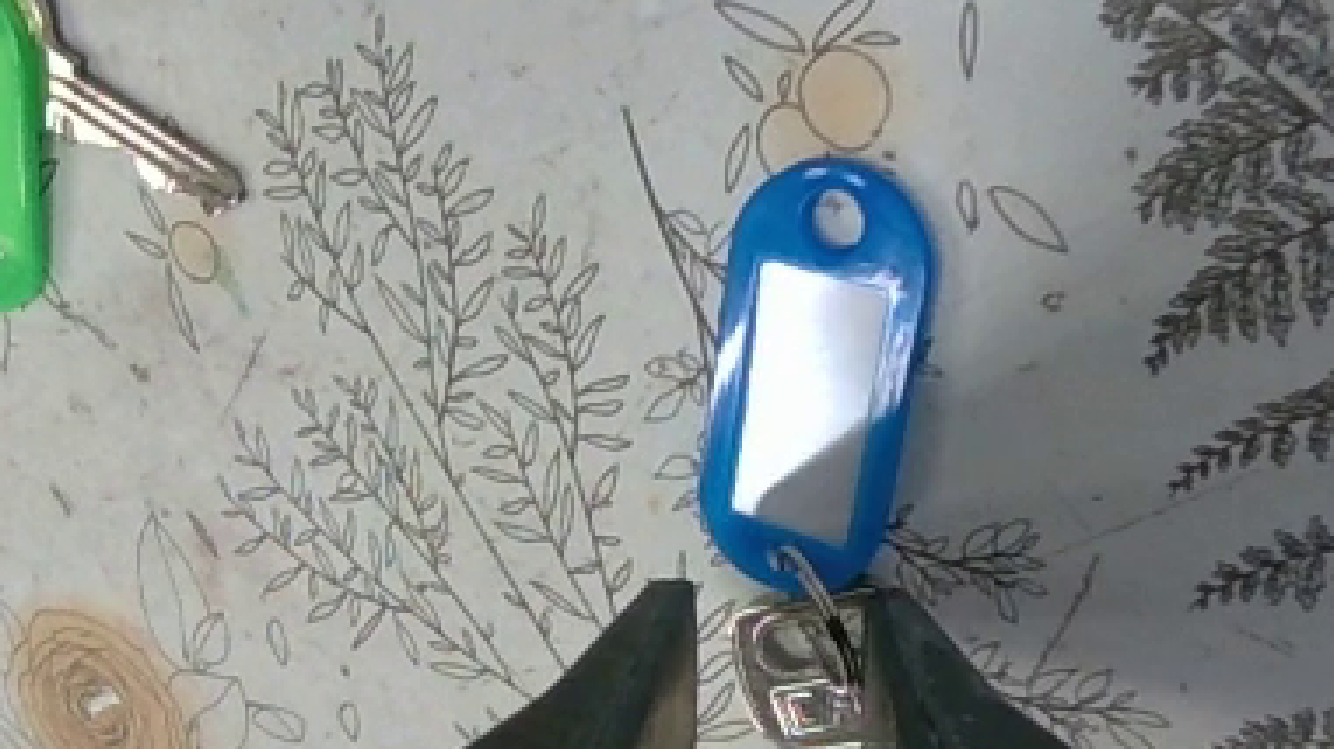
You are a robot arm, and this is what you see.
(1) Turn this picture upside down. Is the blue tag at [828, 281] then on the left or right of the silver key at [89, 113]?
Solution: left
(2) If this photo were flipped upside down, would the blue tag at [828, 281] appear below the silver key at [89, 113]?
Solution: no
(3) Pulling the silver key at [89, 113] to centre it in the picture: is the leading edge its right or left side?
Solution: right
